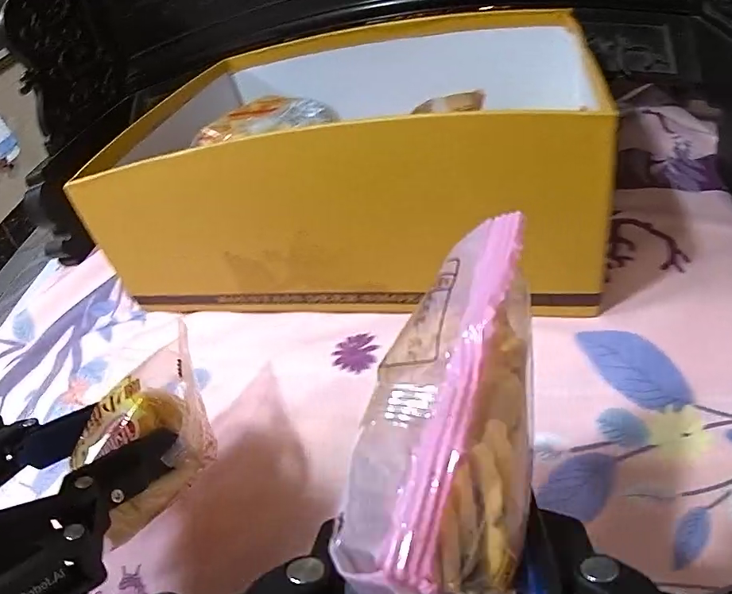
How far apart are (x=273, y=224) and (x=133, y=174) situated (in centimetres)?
9.2

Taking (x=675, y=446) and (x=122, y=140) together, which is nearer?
(x=675, y=446)

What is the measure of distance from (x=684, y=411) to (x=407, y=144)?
17.5cm

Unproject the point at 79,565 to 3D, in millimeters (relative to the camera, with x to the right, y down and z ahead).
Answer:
(-87, 72, 108)

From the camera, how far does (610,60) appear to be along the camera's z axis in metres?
0.357

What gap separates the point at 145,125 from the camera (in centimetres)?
34.7

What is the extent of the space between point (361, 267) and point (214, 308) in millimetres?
122

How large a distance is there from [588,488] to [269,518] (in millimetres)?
145

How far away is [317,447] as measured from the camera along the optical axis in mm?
230

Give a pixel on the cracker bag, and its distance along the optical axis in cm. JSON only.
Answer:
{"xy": [452, 463], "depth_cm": 7.2}

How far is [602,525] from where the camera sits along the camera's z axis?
0.536 ft

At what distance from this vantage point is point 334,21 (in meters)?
0.435

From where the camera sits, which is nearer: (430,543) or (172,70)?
(430,543)

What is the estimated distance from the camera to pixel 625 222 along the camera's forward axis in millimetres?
292

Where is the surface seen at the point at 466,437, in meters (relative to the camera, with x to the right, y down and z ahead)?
(0.016, 0.022, 0.074)

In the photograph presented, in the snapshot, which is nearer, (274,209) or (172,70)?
(274,209)

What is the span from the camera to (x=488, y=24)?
0.344 m

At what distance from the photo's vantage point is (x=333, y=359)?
0.269 metres
